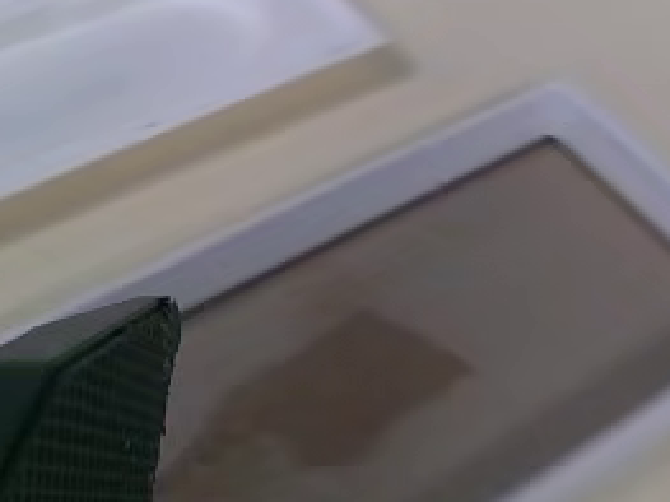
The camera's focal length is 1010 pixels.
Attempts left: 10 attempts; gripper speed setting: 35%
- what depth is the surface at [592, 141] at
In centimeters, please.
- 27 cm
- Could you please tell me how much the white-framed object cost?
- The photo can't show that.
- Estimate how far from the lens the white box near [398, 391] is. In centimeters, please.
- 22 cm
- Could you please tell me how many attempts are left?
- There are 10 attempts left.
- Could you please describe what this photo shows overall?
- This is a blurry, tilted view of a pale beige surface holding a white-framed rectangular object with a brownish-grey inner area and a darker brown patch in it. Part of another white, rounded-corner object is at the upper left. A dark green, ridged gripper finger reaches in from the lower left.
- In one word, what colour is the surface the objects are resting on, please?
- Beige
- Need to know the nearer one: the surface at [121, 472] or the surface at [166, 253].
- The surface at [121, 472]
